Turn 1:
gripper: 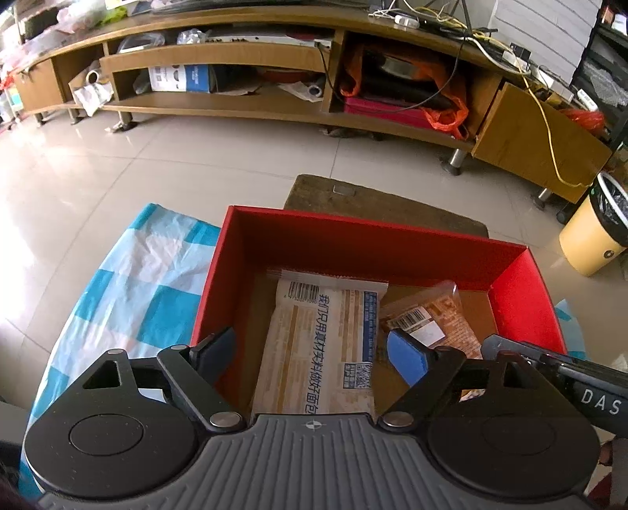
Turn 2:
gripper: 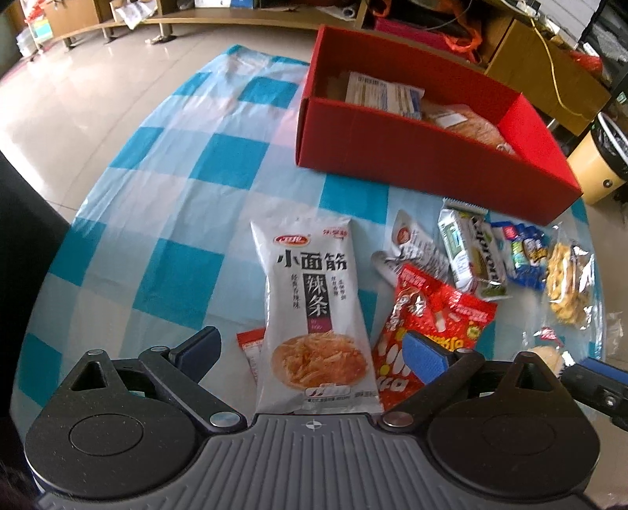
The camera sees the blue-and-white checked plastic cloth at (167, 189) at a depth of 0.215 m.
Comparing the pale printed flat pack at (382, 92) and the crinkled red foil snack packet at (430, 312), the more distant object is the pale printed flat pack.
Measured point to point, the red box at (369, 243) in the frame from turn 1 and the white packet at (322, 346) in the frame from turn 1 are 0.090 m apart.
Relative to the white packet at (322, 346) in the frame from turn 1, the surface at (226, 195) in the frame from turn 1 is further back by 0.463 m.
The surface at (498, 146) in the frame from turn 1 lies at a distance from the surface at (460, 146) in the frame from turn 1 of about 0.114 m.
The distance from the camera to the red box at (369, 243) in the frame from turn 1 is 0.237 m.
